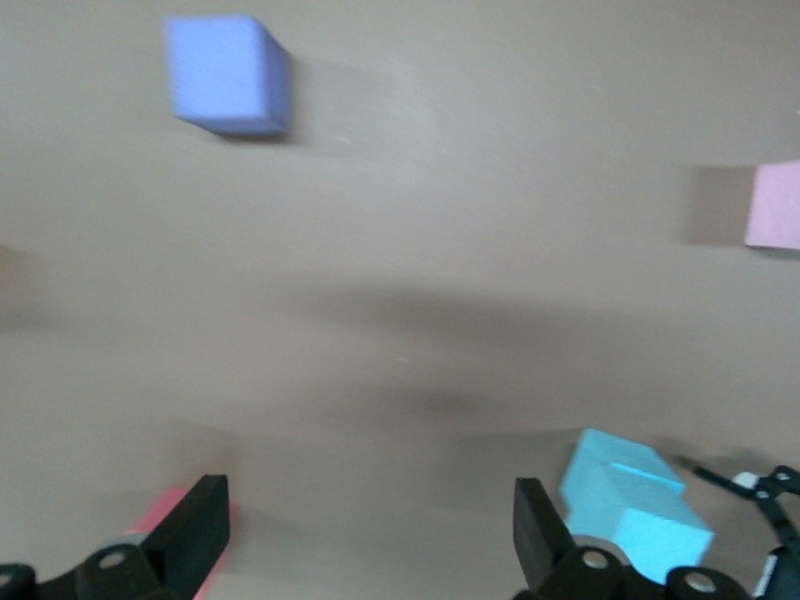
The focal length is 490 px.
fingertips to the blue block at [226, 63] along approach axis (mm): 155
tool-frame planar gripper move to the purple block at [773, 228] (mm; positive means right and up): 279, 102
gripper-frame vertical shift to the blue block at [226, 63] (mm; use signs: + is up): 201
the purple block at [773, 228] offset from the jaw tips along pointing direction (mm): 195
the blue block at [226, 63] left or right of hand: left
